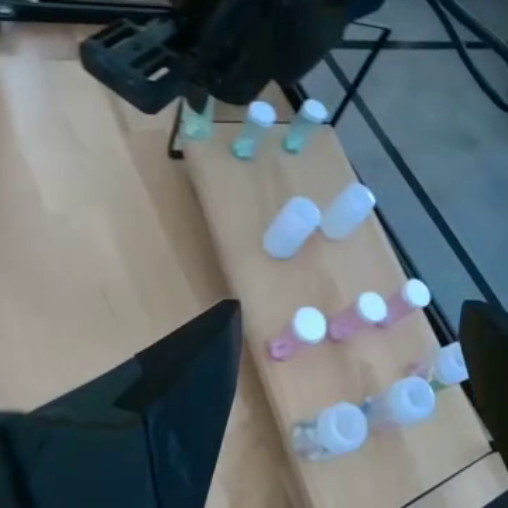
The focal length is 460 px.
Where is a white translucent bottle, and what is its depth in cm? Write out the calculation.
Location: (326, 436)
Opposite edges: (321, 410), (337, 456)
Apparent size = sqrt((337 - 321)^2 + (456 - 410)^2) = 49 px
Physical size ≈ 3.3 cm
Distance from the camera = focal length * physical size / apparent size = 460 * 3.3 / 49 = 31.0 cm
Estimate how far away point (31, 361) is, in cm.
34.8
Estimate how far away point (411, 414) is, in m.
0.351
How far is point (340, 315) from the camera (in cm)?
40.4
